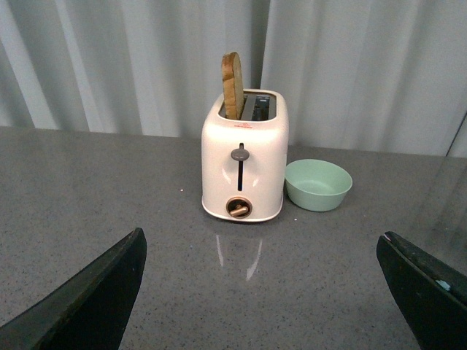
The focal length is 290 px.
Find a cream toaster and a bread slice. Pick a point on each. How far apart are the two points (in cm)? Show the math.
Cream toaster: at (244, 151), depth ≈ 37.4 cm
Bread slice: at (232, 82), depth ≈ 41.1 cm
Gap across the image ≈ 10.3 cm
Depth gap = 41.1 − 37.4 = 3.7 cm
Distance = √(gap across the image² + depth gap²) = √(10.3² + 3.7²) = 10.9 cm
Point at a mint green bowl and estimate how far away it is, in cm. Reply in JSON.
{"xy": [318, 185], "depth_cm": 56.5}
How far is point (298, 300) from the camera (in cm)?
35.3
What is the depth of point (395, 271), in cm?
9.0
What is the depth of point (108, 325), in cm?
7.7
